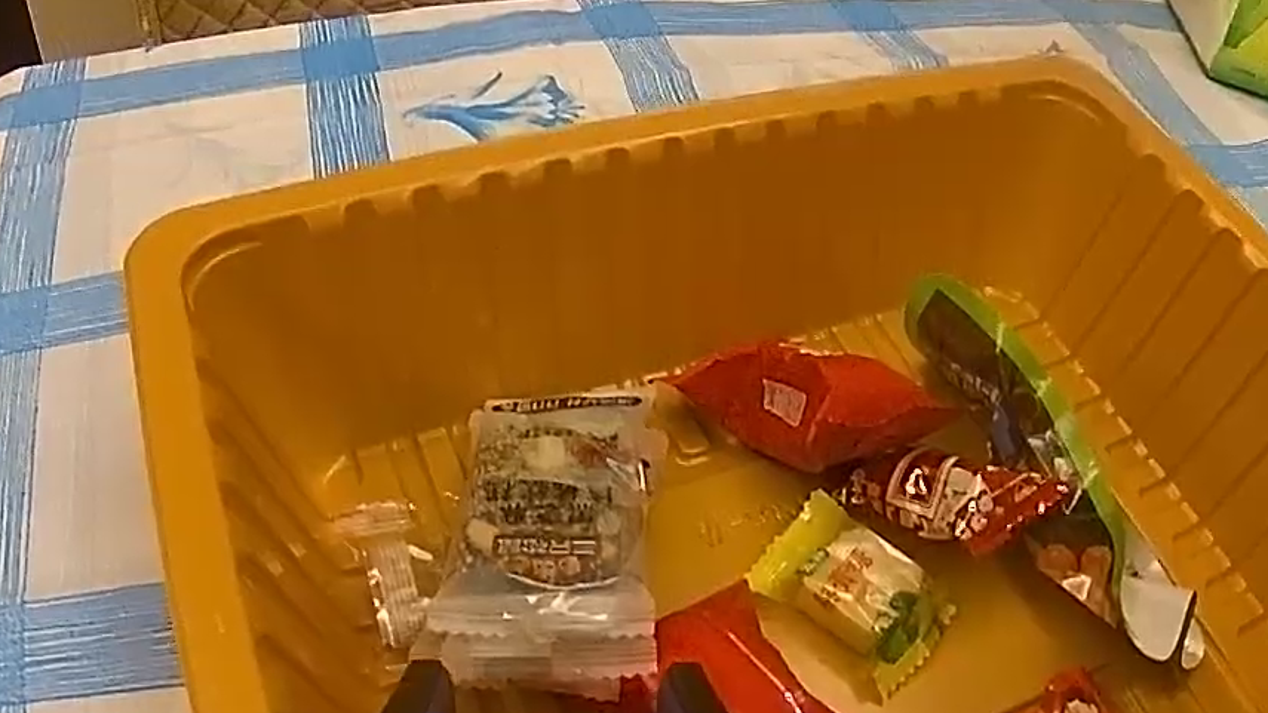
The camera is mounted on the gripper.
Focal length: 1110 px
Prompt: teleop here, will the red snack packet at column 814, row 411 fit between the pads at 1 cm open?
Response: No.

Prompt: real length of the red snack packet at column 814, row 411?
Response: About 6.4 cm.

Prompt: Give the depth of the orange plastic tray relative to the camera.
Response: About 25.8 cm.

